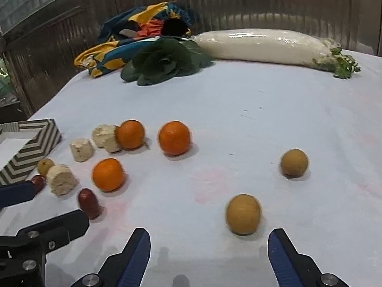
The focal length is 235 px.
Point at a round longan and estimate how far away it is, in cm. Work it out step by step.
Pixel: (243, 214)
Edge pixels: (243, 193), (243, 235)
Size in the image = 235 - 193 = 42 px
True size ~ 2.9 cm
Distance from the camera = focal length * true size / size in the image = 235 * 2.9 / 42 = 16.2 cm
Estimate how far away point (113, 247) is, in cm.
16.7
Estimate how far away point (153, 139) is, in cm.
26.5
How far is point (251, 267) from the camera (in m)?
0.14
